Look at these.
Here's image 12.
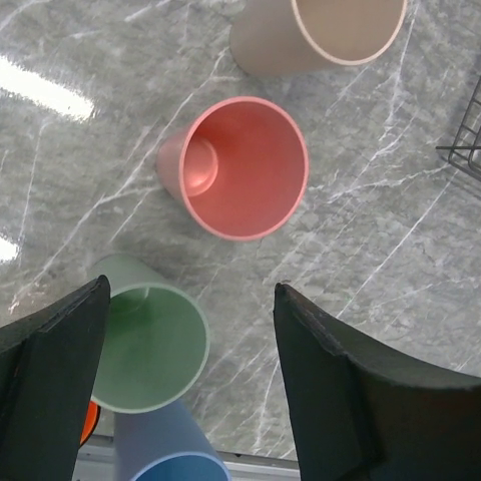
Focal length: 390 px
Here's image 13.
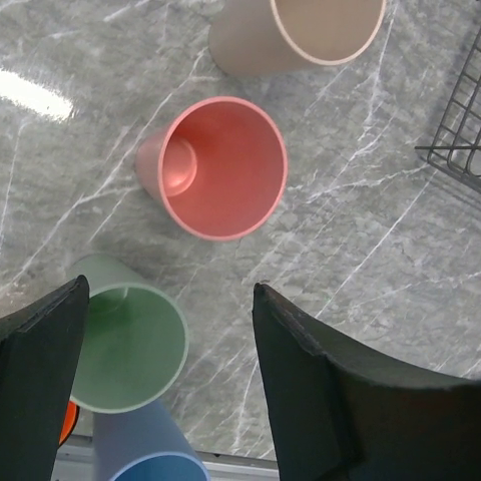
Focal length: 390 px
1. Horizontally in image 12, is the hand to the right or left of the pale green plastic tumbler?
right
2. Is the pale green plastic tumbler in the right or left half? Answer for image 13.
left
